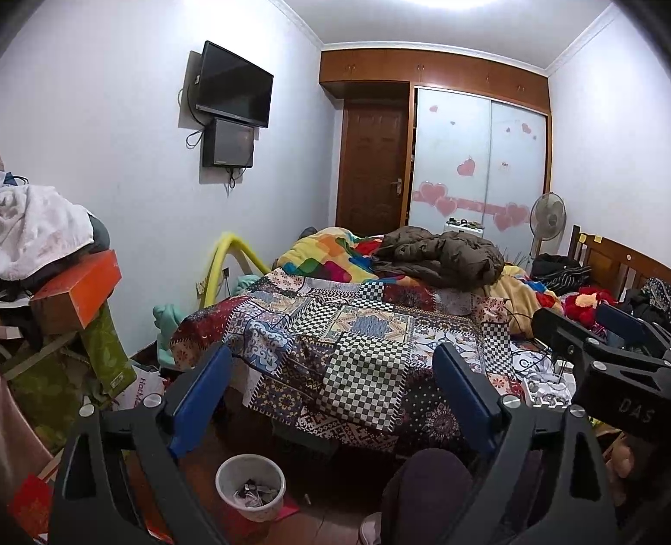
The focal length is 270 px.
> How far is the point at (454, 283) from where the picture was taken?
Around 94.5 cm.
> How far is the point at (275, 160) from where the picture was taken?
Around 201.1 cm.
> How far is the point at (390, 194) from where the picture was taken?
Around 315.4 cm.
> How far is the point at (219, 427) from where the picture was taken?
Around 83.1 cm.
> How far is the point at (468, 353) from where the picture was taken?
Around 65.0 cm.
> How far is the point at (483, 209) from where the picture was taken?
Around 231.5 cm.
